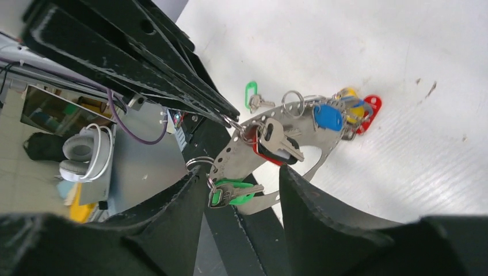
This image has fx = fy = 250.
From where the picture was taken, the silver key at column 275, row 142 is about 0.181 m away.
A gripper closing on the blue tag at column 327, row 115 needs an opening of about 0.019 m.
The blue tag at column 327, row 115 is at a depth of 0.218 m.
